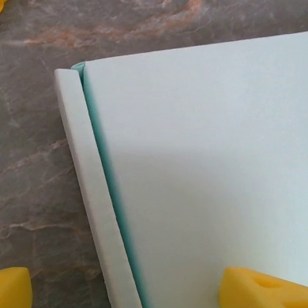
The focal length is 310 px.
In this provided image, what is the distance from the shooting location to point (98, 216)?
0.088 m

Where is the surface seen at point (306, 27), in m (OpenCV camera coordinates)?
(0.088, -0.073, 0.192)

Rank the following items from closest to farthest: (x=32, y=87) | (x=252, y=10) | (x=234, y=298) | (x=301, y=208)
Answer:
(x=234, y=298) → (x=301, y=208) → (x=32, y=87) → (x=252, y=10)

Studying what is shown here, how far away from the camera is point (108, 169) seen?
0.311ft

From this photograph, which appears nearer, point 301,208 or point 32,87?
point 301,208

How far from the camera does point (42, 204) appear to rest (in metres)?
0.121

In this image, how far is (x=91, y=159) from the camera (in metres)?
0.093

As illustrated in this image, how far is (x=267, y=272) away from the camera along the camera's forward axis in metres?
0.099

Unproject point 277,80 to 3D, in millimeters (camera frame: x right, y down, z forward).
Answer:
(44, -27, 118)

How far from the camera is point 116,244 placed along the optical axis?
0.086m

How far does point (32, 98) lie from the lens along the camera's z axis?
129 mm

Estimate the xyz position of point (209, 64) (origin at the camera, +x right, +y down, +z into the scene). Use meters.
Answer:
(0.019, -0.031, 0.113)

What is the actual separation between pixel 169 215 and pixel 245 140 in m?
0.037

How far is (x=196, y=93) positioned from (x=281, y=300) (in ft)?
0.217

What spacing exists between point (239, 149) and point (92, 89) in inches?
2.06

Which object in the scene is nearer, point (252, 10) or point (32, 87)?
point (32, 87)

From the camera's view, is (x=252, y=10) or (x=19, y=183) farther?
(x=252, y=10)

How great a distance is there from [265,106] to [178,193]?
45 mm

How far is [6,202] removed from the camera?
0.116 m

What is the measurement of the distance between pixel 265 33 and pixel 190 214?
0.425ft

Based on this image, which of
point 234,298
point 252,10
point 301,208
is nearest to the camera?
point 234,298

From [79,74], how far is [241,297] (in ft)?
0.264

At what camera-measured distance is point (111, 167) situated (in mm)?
95
